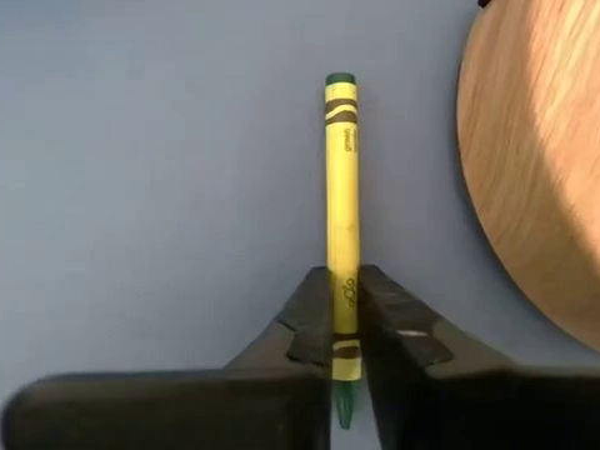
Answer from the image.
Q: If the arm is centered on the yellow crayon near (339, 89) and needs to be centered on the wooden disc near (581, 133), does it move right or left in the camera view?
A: Right
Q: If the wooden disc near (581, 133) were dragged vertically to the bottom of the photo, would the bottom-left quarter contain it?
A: No
